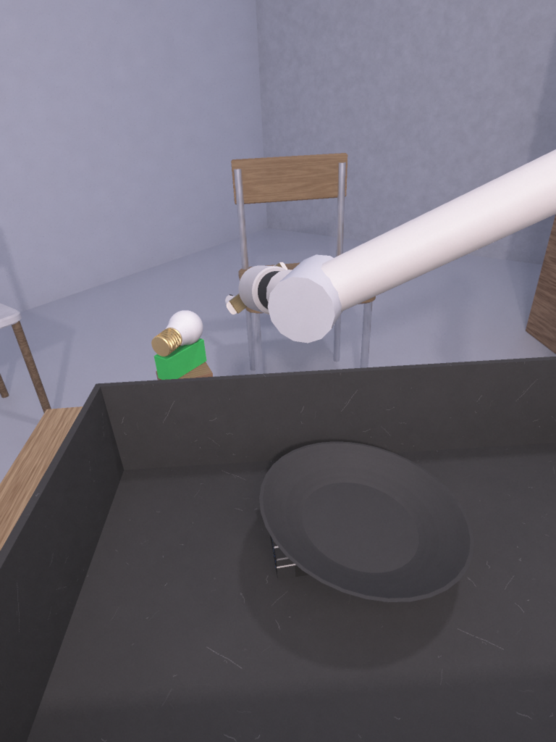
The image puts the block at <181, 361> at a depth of 0.545 m.
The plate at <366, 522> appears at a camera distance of 0.416 m.
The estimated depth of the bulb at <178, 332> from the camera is 0.519 m.
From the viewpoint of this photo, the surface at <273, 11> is 3.451 m away.
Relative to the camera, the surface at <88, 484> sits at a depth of 0.432 m.
